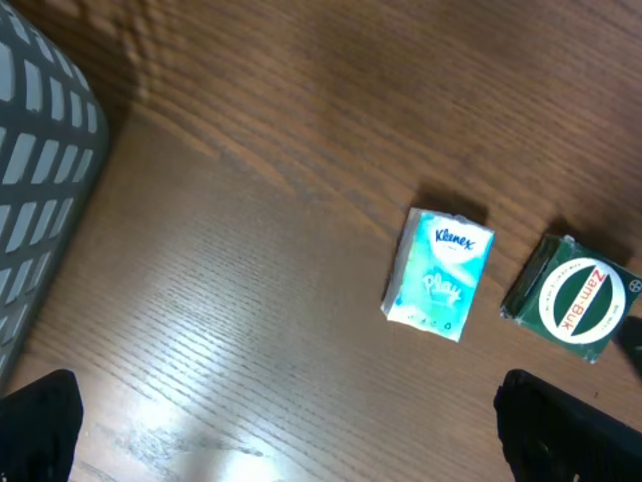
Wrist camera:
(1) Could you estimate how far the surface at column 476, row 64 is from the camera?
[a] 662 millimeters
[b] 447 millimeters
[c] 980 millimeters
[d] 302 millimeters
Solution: d
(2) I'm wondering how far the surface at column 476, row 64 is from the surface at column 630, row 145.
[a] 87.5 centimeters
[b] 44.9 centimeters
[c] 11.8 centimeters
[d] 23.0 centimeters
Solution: c
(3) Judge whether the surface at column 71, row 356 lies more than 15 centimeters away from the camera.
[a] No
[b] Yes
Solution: b
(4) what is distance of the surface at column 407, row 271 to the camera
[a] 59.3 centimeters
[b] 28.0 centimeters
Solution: b
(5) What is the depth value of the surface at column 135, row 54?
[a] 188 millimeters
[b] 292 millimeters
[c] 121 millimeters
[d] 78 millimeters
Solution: b
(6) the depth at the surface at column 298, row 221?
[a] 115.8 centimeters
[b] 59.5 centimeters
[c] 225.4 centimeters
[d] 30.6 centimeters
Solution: d
